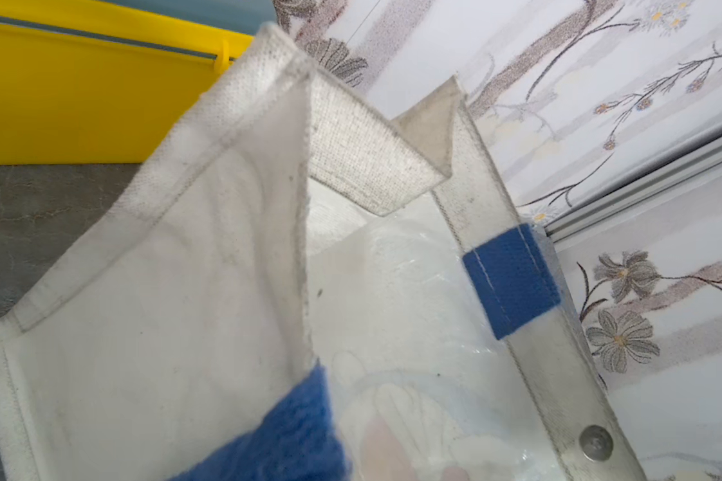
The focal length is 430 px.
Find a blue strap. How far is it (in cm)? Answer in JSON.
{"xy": [508, 269], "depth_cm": 21.4}
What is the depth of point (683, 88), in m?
0.60
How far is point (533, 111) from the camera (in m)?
0.62
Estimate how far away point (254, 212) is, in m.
0.11
